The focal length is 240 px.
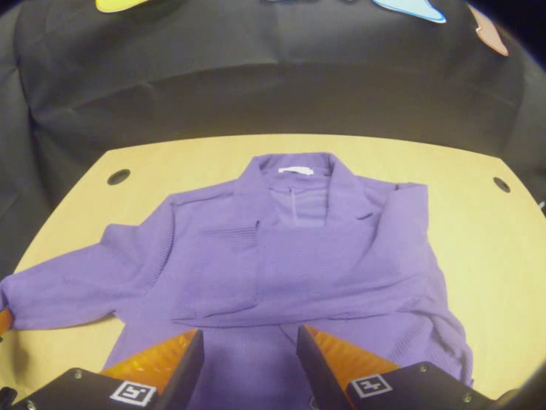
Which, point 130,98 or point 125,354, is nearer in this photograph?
point 125,354

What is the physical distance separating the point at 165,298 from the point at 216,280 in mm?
64

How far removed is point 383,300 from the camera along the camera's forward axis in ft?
0.65

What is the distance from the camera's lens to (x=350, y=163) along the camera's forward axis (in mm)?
413

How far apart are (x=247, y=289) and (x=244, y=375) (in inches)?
3.95

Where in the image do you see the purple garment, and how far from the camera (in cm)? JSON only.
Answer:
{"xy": [286, 262], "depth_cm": 25.2}

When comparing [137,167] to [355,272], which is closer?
[355,272]

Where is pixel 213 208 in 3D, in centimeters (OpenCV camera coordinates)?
(-8.6, 0.5, 33.5)

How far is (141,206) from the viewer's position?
1.173 ft

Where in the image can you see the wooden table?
(517, 262)

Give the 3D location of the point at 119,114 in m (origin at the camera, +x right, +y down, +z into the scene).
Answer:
(-0.365, -0.268, 0.460)

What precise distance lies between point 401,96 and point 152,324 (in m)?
0.60

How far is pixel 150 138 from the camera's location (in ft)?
1.71

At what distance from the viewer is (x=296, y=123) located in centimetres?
48.1

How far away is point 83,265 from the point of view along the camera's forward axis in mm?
258

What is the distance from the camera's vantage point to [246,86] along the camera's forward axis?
422mm

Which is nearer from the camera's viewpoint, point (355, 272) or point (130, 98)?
point (355, 272)

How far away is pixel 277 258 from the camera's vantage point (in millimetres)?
257

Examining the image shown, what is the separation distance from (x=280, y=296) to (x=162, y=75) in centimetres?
51.4
